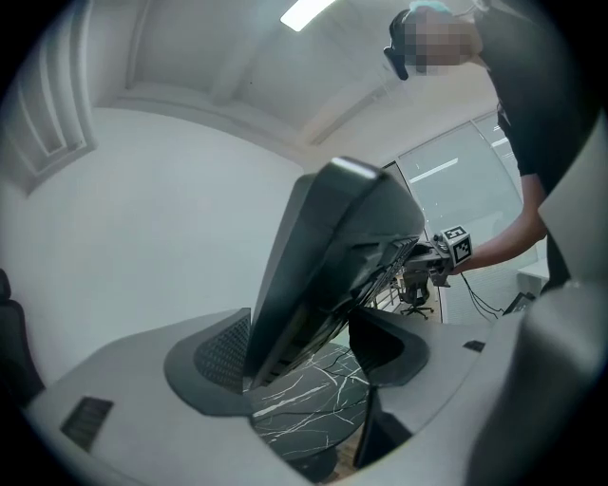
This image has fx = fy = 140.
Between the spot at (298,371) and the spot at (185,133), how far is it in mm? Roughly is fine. 1833 mm
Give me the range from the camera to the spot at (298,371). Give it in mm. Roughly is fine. 507 mm
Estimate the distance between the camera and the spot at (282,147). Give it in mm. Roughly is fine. 1971 mm
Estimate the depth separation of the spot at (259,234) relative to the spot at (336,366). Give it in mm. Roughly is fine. 598 mm
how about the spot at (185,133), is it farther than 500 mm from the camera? yes
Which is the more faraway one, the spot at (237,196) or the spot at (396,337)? the spot at (237,196)
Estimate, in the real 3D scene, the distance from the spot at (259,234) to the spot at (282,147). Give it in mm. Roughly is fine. 1635 mm
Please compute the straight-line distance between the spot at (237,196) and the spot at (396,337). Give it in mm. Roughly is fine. 1221 mm
